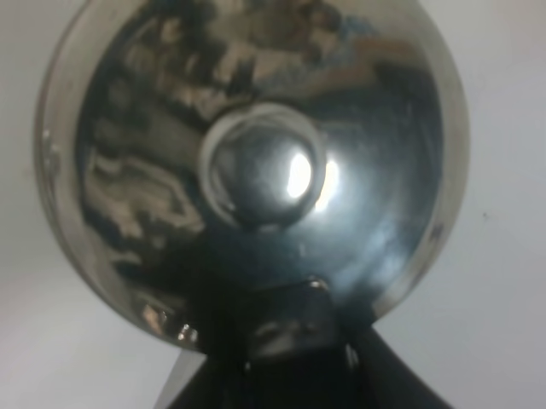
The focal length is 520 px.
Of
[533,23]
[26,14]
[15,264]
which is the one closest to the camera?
[26,14]

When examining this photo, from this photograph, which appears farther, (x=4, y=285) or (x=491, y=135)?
(x=491, y=135)

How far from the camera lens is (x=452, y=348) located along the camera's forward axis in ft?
0.968

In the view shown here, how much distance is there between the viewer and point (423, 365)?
30.4cm

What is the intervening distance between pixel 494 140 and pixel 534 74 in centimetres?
3.7

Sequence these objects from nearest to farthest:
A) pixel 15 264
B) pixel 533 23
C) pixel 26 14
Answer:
pixel 26 14
pixel 15 264
pixel 533 23

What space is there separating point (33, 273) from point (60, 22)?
10.3 centimetres

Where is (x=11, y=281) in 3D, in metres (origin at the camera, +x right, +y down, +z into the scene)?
(-0.104, 0.030, 0.207)

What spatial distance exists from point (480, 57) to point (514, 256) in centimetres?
10.8

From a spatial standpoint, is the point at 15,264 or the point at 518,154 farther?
the point at 518,154

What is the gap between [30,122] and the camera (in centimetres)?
17.5

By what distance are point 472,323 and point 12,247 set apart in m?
0.232

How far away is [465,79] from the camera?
0.283 metres

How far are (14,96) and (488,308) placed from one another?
0.815ft

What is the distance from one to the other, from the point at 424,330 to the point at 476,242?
6.0 cm

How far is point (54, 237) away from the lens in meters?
0.211

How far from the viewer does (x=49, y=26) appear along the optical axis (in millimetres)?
162

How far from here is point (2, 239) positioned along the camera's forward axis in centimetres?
19.2

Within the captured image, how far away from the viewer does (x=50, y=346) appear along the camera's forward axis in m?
0.247

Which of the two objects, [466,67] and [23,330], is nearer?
[23,330]

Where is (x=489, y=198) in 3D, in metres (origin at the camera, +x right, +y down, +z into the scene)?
(0.115, -0.004, 0.281)

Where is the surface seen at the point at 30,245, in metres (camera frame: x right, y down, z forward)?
(-0.095, 0.016, 0.204)

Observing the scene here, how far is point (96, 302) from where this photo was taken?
0.255 m
